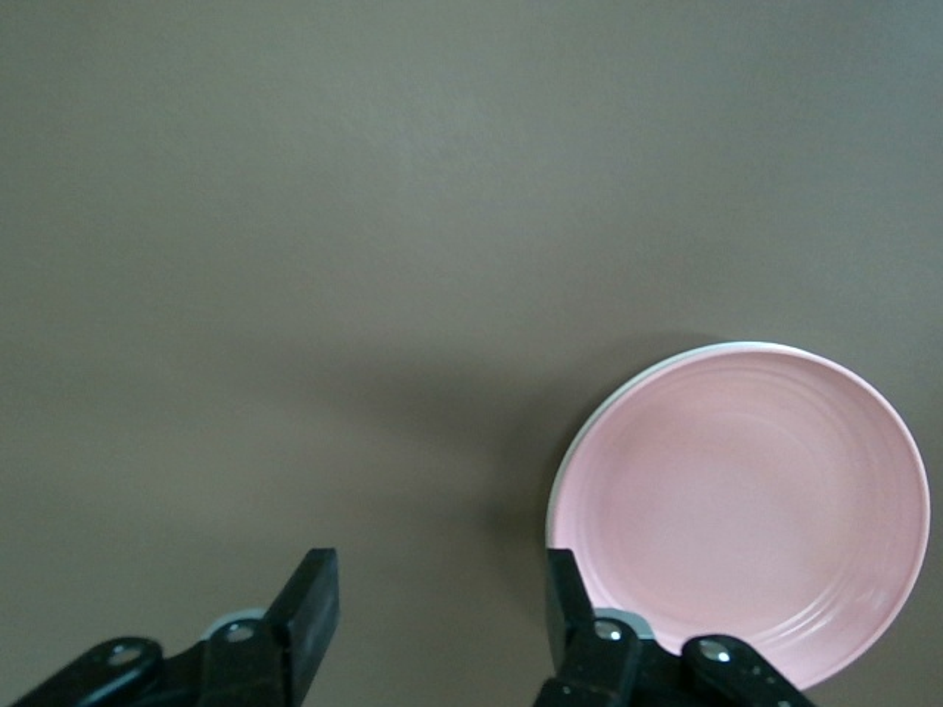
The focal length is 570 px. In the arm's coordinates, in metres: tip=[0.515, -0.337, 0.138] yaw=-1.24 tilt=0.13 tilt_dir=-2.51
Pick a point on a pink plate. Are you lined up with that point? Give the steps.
Pink plate: pixel (741, 497)
Going straight down, the gripper lands at: (446, 419)
Gap right in the image: about 0.161 m
Gap up in the image: about -0.047 m
Image right, in the arm's axes = (cos(yaw), sin(yaw)) = (cos(-1.24), sin(-1.24)) = (0.325, -0.946)
Image up, in the arm's axes = (-sin(yaw), cos(yaw)) = (0.946, 0.325)
Move = gap right * image right + gap up * image up = 0.161 * (0.325, -0.946) + (-0.047) * (0.946, 0.325) = (0.008, -0.168) m
New position = tip + move = (0.515, -0.337) + (0.008, -0.168) = (0.523, -0.505) m
Length of the move = sqrt(0.008^2 + (-0.168)^2) = 0.168 m
Lined up (within 0.02 m)? 0.168 >= 0.02, so no
